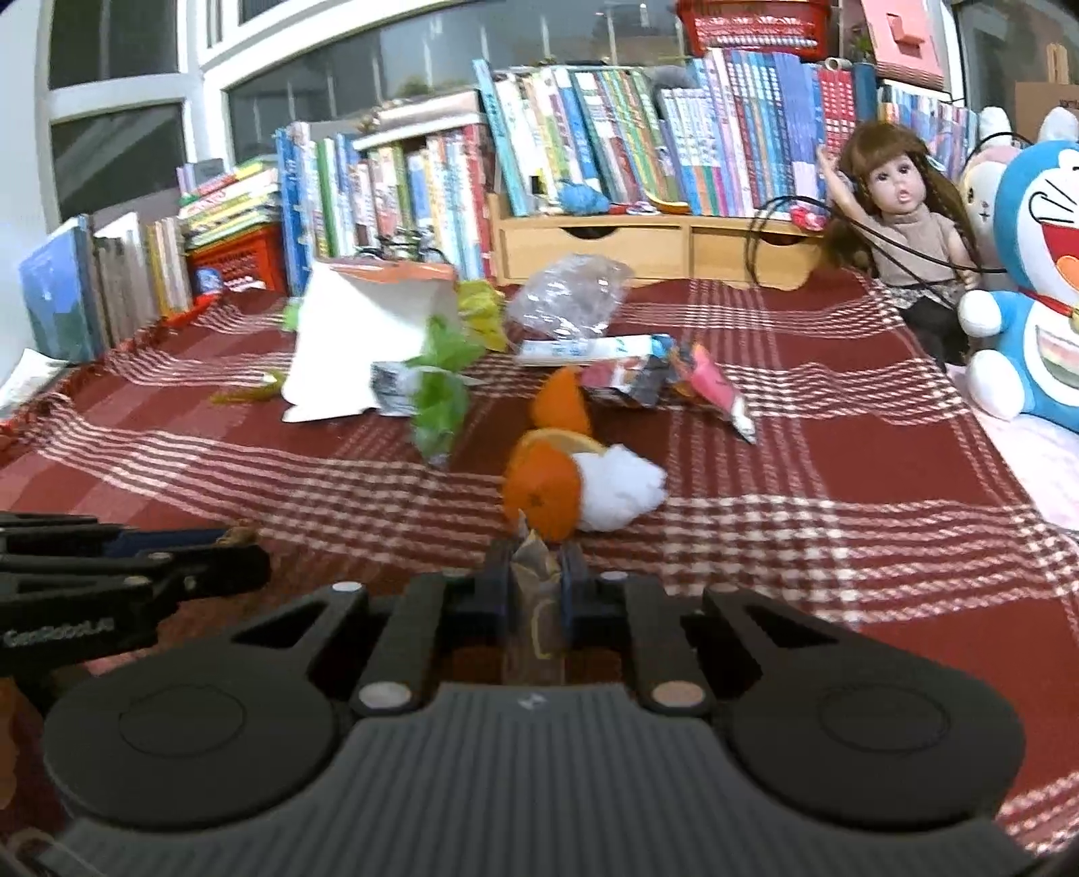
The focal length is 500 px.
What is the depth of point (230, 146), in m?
0.885
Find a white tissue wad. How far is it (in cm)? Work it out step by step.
Position in the image: (624, 485)
Edge pixels: (582, 490), (664, 484)
Span in pixels = sqrt((664 - 582)^2 + (490 - 484)^2) = 82 px
Real span ≈ 3.4 cm
Depth = focal length * real span / span in pixels = 500 * 3.4 / 82 = 20.7 cm
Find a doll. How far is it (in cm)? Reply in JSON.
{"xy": [904, 202], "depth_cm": 37.1}
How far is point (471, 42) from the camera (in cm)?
74.5
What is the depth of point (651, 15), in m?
0.647
